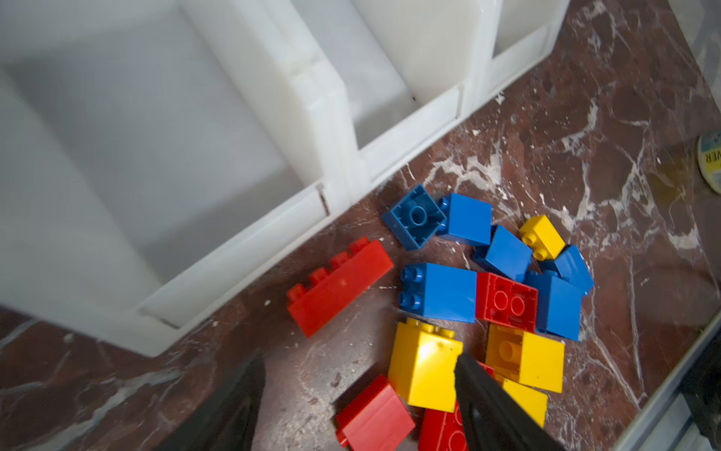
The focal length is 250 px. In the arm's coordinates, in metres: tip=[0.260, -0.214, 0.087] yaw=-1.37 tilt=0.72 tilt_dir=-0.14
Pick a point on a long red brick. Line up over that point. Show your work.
Long red brick: at (338, 285)
Where the gripper would land: (322, 330)
Error right in the picture ≈ 0.004 m
Error up in the picture ≈ 0.028 m
Picture right, in the arm's axes = (cos(yaw), sin(yaw)) = (cos(-1.37), sin(-1.37)) = (0.199, -0.980)
Picture up, in the arm's axes = (-sin(yaw), cos(yaw)) = (0.980, 0.199)
Move = error right · picture right + error up · picture up = 0.004 · (0.199, -0.980) + 0.028 · (0.980, 0.199) = (0.028, 0.002) m
Goal = tip + move = (0.260, -0.214) + (0.028, 0.002) = (0.288, -0.212) m
Distance to move = √(0.028² + 0.002²) = 0.028 m
Lined up before moving (within 0.02 m)? 0.028 ≥ 0.02, so no
